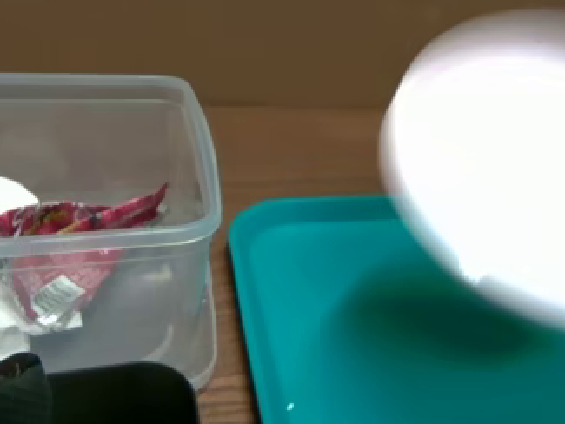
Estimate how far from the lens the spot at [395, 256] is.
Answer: 407 millimeters
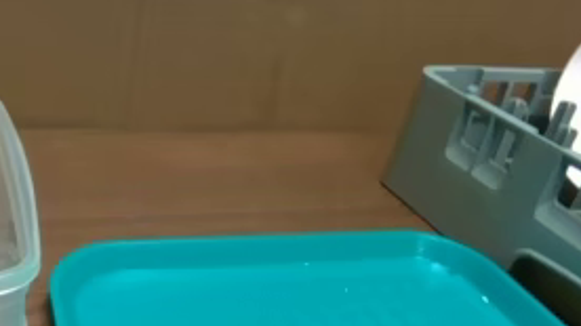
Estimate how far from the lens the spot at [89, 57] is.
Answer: 581 millimeters
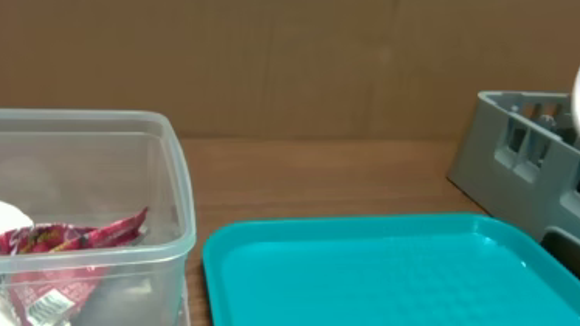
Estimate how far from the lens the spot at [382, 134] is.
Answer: 683 millimeters
